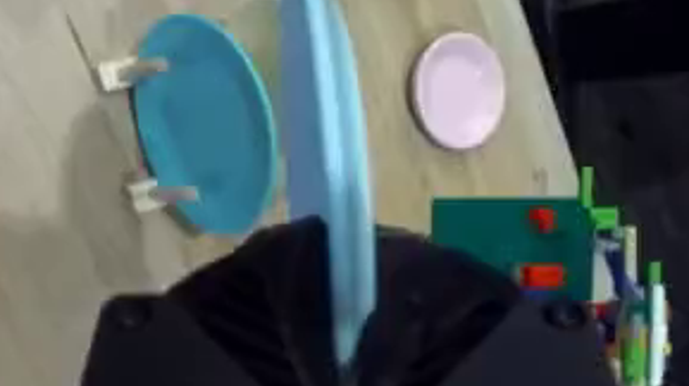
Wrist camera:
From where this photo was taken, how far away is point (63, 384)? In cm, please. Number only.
47.0

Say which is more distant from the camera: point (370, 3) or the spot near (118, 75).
point (370, 3)

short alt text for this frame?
Gripper holding a plate above a tabletop

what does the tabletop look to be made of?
Light wood or wood-effect laminate

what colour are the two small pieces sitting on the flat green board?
They're red.

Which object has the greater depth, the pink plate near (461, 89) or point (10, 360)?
pink plate near (461, 89)

